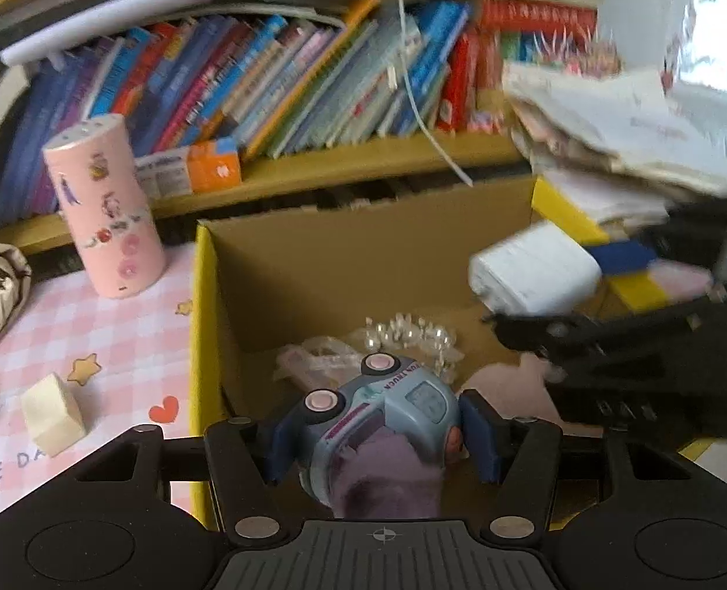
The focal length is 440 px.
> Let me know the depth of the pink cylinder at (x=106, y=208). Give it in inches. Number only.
12.9
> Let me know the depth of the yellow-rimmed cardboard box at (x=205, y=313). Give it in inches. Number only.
8.2
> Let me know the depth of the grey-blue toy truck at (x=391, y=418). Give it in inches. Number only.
5.1
